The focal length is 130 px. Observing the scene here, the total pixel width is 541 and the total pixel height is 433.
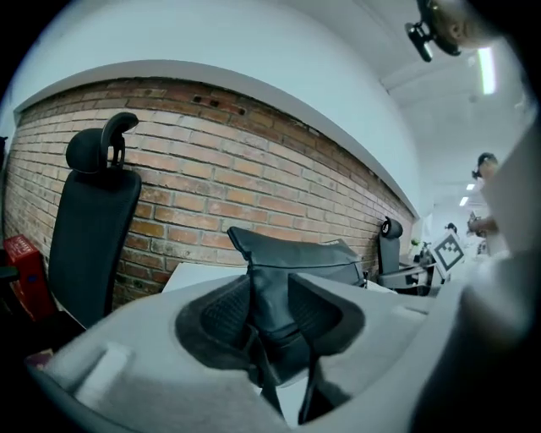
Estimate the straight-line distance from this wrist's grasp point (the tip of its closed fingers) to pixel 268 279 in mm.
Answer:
27

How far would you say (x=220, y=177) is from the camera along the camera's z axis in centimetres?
43.1

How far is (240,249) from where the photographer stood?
0.130 metres

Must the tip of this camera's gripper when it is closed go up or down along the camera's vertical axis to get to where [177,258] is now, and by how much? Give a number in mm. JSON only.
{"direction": "down", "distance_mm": 106}

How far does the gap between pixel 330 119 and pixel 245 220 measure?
55.6cm

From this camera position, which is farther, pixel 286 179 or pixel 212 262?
pixel 286 179

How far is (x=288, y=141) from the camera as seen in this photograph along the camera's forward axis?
52.6cm

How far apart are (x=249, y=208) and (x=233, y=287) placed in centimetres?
41.6

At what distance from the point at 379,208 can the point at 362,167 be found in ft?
1.405

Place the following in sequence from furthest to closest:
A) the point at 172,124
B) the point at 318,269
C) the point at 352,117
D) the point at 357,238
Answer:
the point at 357,238 → the point at 352,117 → the point at 172,124 → the point at 318,269

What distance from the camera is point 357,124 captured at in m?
0.524

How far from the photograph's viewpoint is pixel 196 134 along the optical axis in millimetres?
384

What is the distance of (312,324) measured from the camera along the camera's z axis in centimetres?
6.6

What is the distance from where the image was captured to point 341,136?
0.528 meters

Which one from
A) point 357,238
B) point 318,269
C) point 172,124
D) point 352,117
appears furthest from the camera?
point 357,238

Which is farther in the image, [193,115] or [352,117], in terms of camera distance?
[352,117]

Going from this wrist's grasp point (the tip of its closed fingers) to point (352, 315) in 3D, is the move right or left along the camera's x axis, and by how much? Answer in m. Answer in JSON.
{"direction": "right", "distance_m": 0.027}

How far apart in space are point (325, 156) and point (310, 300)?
2.307 ft

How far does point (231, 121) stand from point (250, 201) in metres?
0.333

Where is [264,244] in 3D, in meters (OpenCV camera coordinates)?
(-0.008, 0.036, 0.148)

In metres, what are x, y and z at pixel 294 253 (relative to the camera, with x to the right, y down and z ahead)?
(0.032, 0.053, 0.168)

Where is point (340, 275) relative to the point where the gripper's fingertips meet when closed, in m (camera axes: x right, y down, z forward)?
(0.111, 0.051, 0.081)

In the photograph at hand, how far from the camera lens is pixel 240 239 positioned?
0.454 feet

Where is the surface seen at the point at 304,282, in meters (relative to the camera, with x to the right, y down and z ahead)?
(0.024, 0.047, 0.081)

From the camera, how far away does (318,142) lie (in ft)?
1.939

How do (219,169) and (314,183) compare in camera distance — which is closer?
(219,169)

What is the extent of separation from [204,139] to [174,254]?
43.1 centimetres
